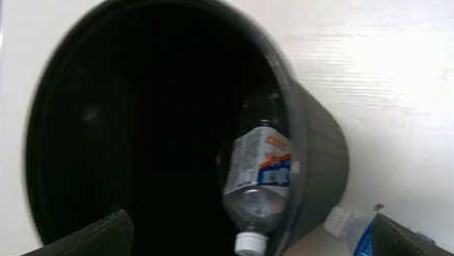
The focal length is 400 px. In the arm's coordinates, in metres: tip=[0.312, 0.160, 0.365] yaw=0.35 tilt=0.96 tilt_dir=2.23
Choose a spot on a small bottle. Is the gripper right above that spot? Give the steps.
Small bottle: pixel (256, 174)
Going straight down, the gripper lands at: (384, 192)
Gap right in the picture ≈ -0.109 m
Gap up in the picture ≈ 0.019 m
Picture right, in the arm's axes = (cos(yaw), sin(yaw)) = (cos(0.35), sin(0.35)) = (0.939, 0.343)
Picture up, in the arm's axes = (-sin(yaw), cos(yaw)) = (-0.343, 0.939)
Move = gap right · picture right + gap up · picture up = -0.109 · (0.939, 0.343) + 0.019 · (-0.343, 0.939) = (-0.109, -0.020) m
New position = tip + move = (0.312, 0.160) + (-0.109, -0.020) = (0.203, 0.140) m
Length of the move = √((-0.109)² + (-0.020)²) = 0.111 m
Lined up (within 0.02 m)? 0.111 ≥ 0.02, so no
